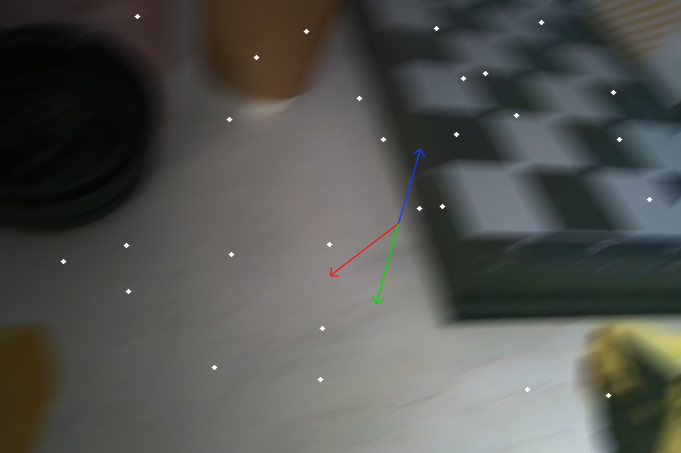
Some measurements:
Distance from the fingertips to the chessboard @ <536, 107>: 0.246 m.
